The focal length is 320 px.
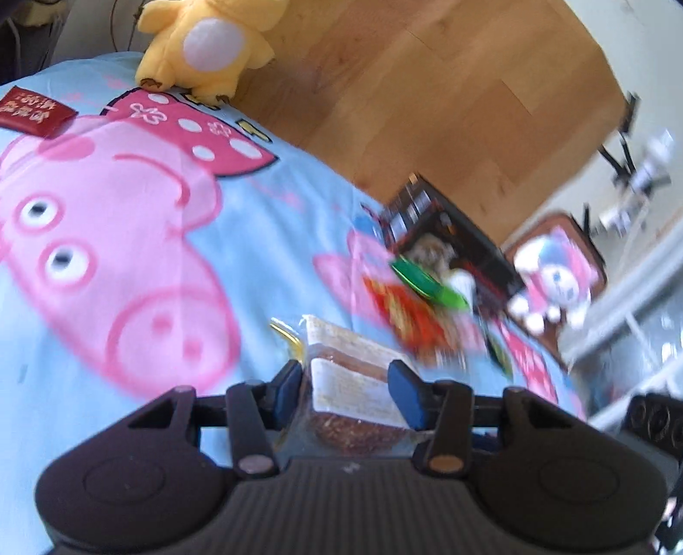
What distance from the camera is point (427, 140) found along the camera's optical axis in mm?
508

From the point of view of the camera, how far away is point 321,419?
11.4cm

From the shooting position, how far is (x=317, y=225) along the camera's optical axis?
0.992 ft

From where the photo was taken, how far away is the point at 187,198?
0.204 meters

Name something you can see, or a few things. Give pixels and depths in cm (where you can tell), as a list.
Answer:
- red envelope (32, 110)
- red snack bag (404, 311): 28.0 cm
- wood floor (451, 95): 45.4 cm
- yellow plush toy (205, 43): 26.8 cm
- blue cartoon blanket (127, 255): 14.4 cm

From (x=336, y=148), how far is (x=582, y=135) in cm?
48.5

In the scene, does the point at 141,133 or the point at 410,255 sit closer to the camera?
the point at 141,133

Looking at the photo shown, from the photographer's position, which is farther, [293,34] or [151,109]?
[293,34]

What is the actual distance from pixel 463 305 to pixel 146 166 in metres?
0.330

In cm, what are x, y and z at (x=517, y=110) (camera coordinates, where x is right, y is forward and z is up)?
(30.7, 45.2, 29.9)

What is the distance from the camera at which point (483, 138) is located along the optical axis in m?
0.495

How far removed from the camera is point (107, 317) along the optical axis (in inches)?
4.65

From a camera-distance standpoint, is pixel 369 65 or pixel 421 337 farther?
pixel 369 65

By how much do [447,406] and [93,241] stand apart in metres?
0.178

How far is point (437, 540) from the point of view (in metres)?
0.037

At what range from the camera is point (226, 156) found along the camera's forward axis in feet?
0.918

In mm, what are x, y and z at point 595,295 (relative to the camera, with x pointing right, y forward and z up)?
(695, 681, -40)

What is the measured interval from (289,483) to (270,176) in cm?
30.0
